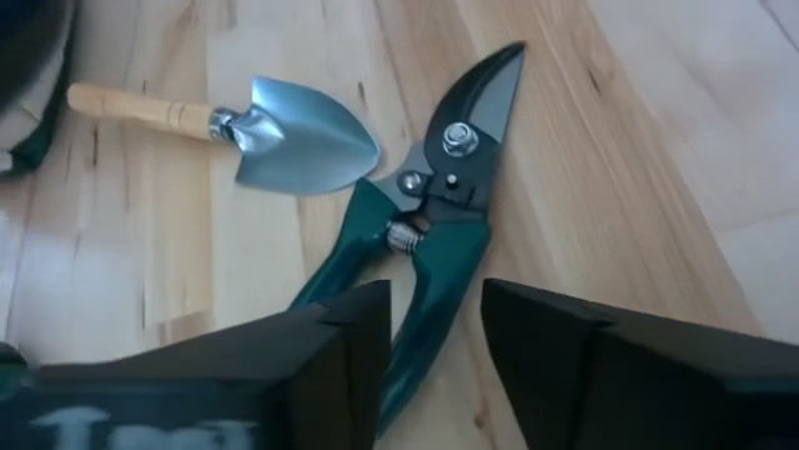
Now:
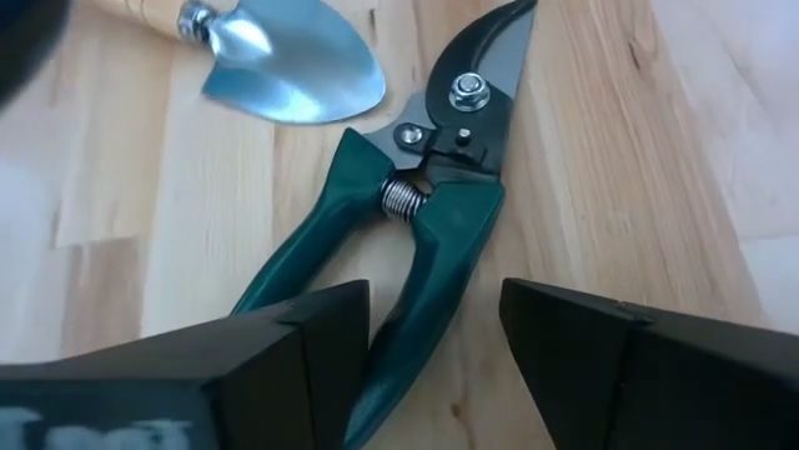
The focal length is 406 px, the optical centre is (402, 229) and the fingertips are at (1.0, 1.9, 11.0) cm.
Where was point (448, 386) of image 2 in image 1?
[469, 402]
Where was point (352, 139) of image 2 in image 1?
[363, 188]
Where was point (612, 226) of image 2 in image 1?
[593, 239]
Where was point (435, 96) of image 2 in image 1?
[431, 145]
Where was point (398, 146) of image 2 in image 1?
[401, 191]
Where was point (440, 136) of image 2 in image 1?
[433, 182]
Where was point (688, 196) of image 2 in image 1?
[660, 201]
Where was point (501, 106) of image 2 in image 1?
[489, 149]
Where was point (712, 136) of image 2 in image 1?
[675, 141]
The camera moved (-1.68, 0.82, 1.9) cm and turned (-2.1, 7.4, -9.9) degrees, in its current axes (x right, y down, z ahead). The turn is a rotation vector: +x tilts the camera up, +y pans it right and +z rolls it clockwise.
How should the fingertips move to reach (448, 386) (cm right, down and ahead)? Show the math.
Same point in image 1: (469, 402)
Lens distortion: small
Without the rotation = (469, 402) rotated by (2.1, -7.4, 9.9) degrees = (387, 388)
Parallax in x = 387 - 448 = -61 px
Pixels from centre = 387 - 402 = -15 px
Depth = (focal length · move right - pixels from centre · move ahead) / parallax = (406 · (-1.68) - (-15) · 1.9) / (-61) = (-682.08 - (-28.5)) / (-61) = -653.58 / (-61) = 10.7 cm
Right of the camera = (x - centre x) · depth / focal length = (448 - 402) · 10.7 / 406 = 1.2 cm
Down from the camera = (y - centre y) · depth / focal length = (386 - 229) · 10.7 / 406 = 4.1 cm
Offset = (right, down, depth) - fingertips = (1.2, 4.1, 10.7) - (1.0, 1.9, 11.0) = (0.2, 2.2, -0.3) cm
Between the fingers? no
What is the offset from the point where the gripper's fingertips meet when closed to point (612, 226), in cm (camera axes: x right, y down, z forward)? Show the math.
Same point in image 1: (593, 239)
Lens distortion: small
Without the rotation = (593, 239) rotated by (2.1, -7.4, 9.9) degrees = (529, 251)
Parallax in x = 529 - 612 = -83 px
Pixels from centre = 529 - 402 = 127 px
Depth = (focal length · move right - pixels from centre · move ahead) / parallax = (406 · (-1.68) - 127 · 1.9) / (-83) = (-682.08 - 241.3) / (-83) = -923.38 / (-83) = 11.1 cm
Right of the camera = (x - centre x) · depth / focal length = (612 - 402) · 11.1 / 406 = 5.7 cm
Down from the camera = (y - centre y) · depth / focal length = (226 - 229) · 11.1 / 406 = -0.1 cm
Offset = (right, down, depth) - fingertips = (5.7, -0.1, 11.1) - (1.0, 1.9, 11.0) = (4.7, -2.0, 0.1) cm
Between the fingers? maybe
